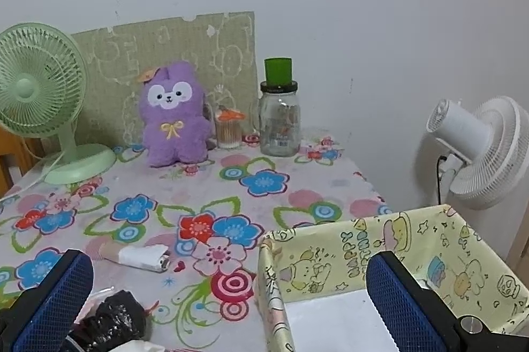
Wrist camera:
**Question:** Check whether the width of the purple plush toy @ <179, 129> is under 200 millimeters.
A) No
B) Yes
**Answer:** B) Yes

**Question:** Distance of the white fan @ <491, 142> from the lens?
A) 390 millimeters
B) 579 millimeters
**Answer:** B) 579 millimeters

**Question:** How far would I have to move to get from the yellow cartoon fabric box @ <322, 260> to the purple plush toy @ <179, 129> in a straight line?
A) 281 millimeters
B) 421 millimeters
**Answer:** B) 421 millimeters

**Question:** Which is farther from the spot the photo was taken from, the green desk fan @ <33, 67> or the yellow cartoon fabric box @ <322, 260>?
A) the yellow cartoon fabric box
B) the green desk fan
**Answer:** B) the green desk fan

